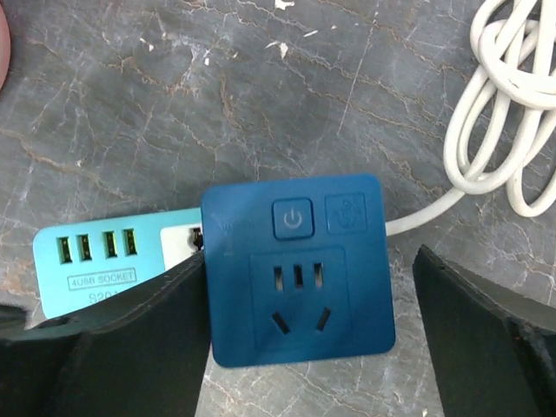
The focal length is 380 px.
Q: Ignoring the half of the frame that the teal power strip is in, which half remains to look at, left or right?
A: right
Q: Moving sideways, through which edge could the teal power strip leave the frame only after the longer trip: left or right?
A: right
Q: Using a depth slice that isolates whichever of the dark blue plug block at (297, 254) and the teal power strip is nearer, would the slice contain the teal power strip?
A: no
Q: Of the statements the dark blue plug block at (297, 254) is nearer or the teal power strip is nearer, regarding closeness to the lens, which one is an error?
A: the teal power strip is nearer
